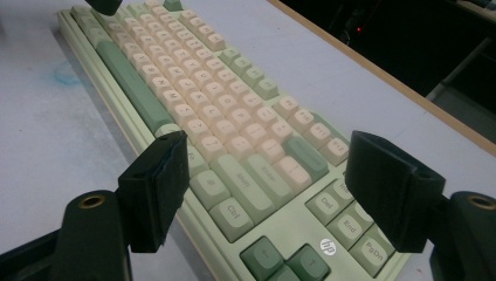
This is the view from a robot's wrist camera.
[INFO] est. distance the keyboard located at (277,225) to the green space bar located at (150,109): 4.8 in
[INFO] the Ctrl key located at (229,216) - width: 0.7 in
[INFO] farther from lens, the Ctrl key located at (229,216) or the green space bar located at (150,109): the green space bar
[INFO] the keyboard located at (277,225) z-depth: 6.2 in
